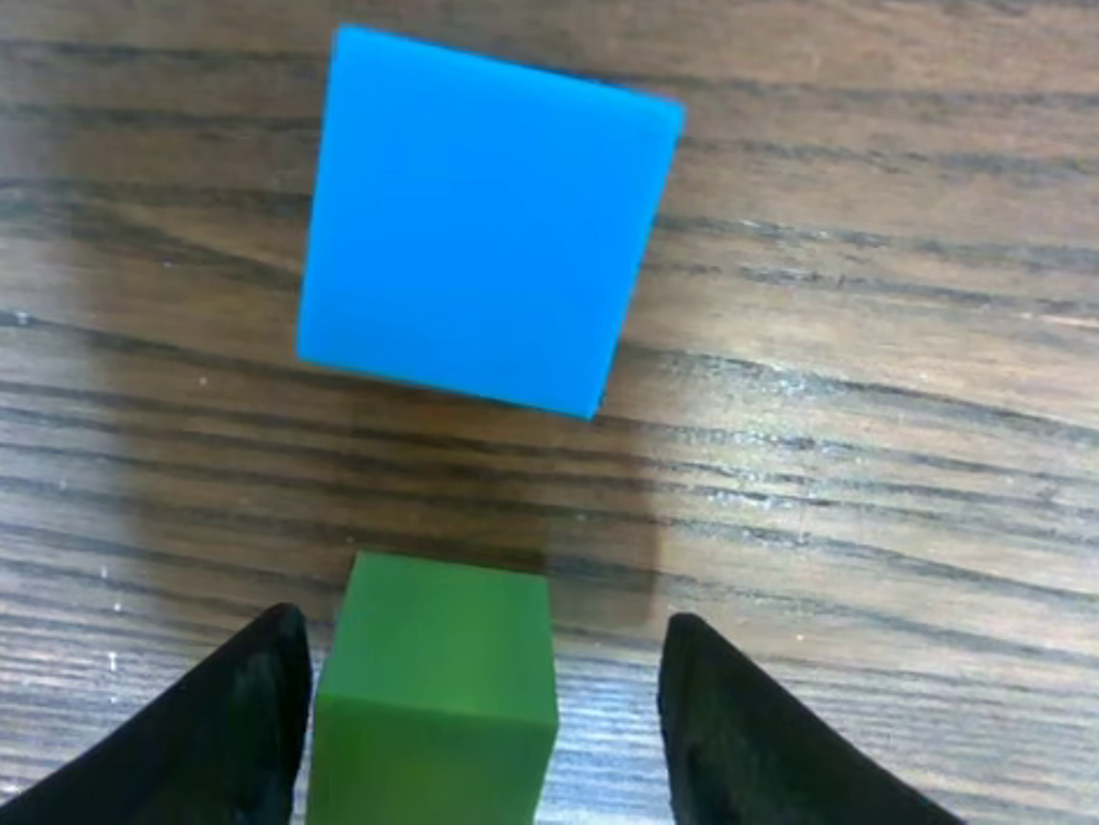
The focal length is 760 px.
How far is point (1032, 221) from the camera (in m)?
0.08
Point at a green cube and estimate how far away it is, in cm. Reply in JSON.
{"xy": [439, 717], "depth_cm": 7.9}
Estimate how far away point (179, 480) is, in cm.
9.9
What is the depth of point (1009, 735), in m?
0.11
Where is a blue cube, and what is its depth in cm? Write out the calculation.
Position in the image: (495, 163)
Edges: (436, 389), (512, 66)
Size in pixels = sqrt((512 - 436)^2 + (389 - 66)^2) = 332 px
Actual size ≈ 2.6 cm
Depth = focal length * actual size / size in pixels = 760 * 2.6 / 332 = 6.0 cm
